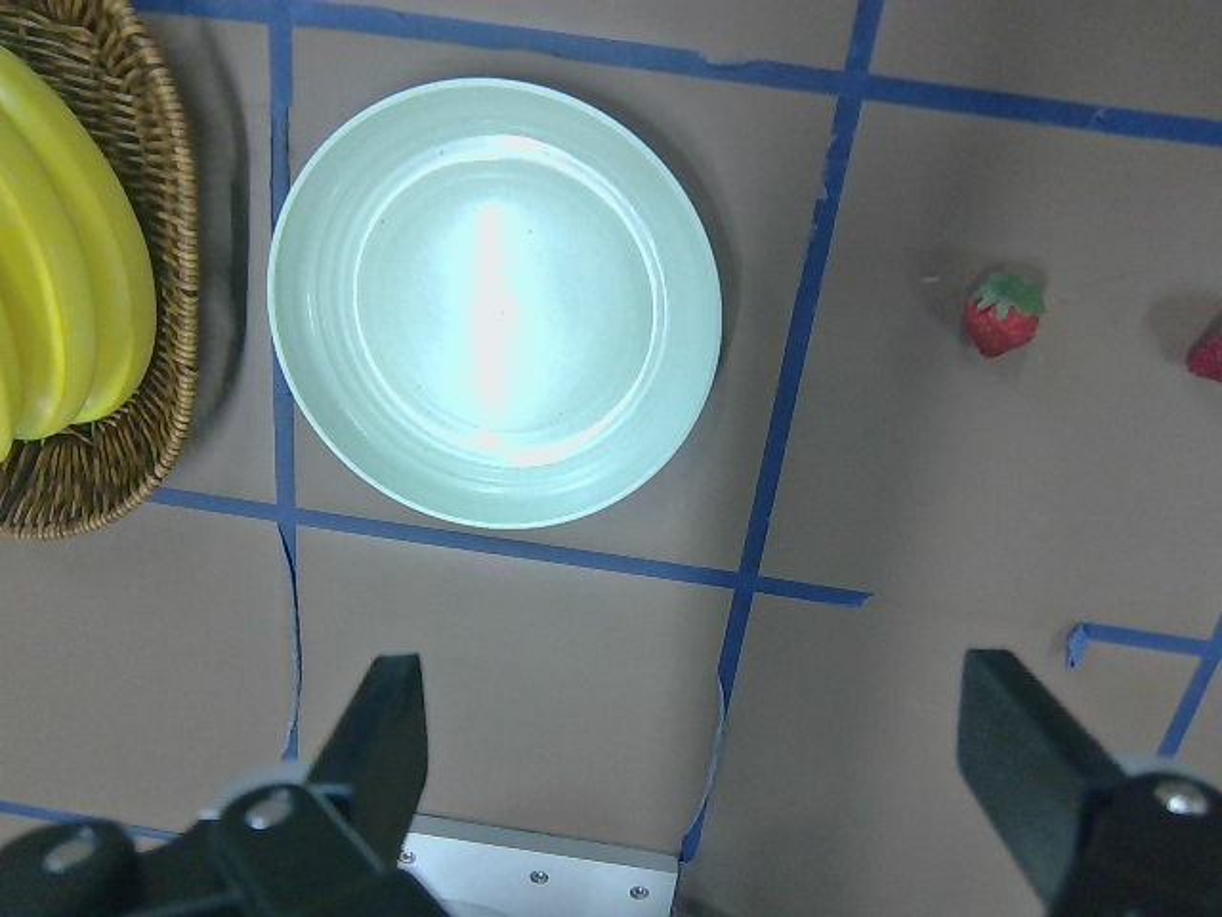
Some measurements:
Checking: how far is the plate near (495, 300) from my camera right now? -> 0.397 m.
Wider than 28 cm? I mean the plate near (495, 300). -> No.
